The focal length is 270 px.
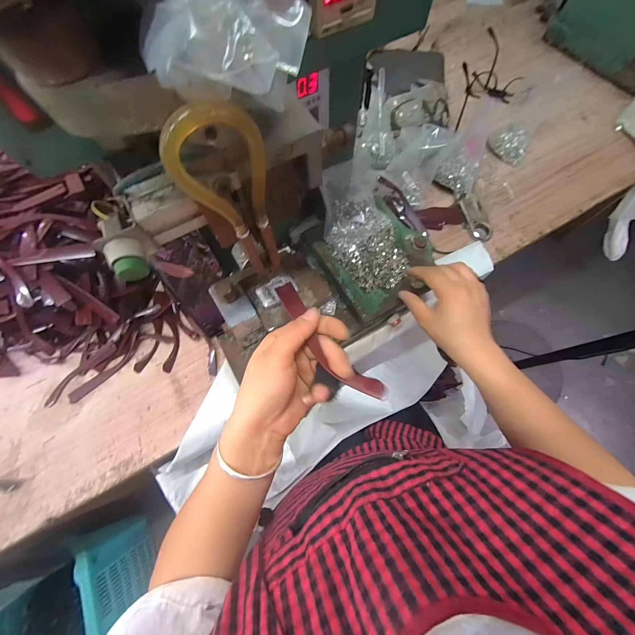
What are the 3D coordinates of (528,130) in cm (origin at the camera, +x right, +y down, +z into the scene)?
(45.1, -40.0, 57.9)

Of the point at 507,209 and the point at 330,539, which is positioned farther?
the point at 507,209

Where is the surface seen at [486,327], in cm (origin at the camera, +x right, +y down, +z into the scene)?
(20.3, 1.2, 32.7)

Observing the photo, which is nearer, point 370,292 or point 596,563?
point 596,563

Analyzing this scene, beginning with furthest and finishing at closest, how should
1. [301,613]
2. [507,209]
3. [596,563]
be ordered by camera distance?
[507,209] > [301,613] > [596,563]

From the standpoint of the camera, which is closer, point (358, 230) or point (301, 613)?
point (301, 613)

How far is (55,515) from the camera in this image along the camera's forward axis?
385 millimetres

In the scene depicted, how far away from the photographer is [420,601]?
15.1cm

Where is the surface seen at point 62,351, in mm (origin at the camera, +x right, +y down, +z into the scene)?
(-429, 57, 455)

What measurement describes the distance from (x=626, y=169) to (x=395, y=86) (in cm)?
55.8

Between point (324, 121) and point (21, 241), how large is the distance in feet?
1.357

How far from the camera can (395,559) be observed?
0.583ft

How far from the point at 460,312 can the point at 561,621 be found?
24.5cm

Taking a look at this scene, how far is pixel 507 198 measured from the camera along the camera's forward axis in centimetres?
55.7

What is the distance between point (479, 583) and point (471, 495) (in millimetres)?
64

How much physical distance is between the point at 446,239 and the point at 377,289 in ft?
0.700

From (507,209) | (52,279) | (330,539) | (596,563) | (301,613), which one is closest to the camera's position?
(596,563)

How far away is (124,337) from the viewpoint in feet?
1.487

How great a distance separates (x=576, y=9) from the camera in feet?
2.258

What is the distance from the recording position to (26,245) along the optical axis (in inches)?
13.90

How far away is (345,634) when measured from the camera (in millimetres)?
167

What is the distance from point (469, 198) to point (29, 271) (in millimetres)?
728

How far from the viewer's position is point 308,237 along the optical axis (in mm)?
469
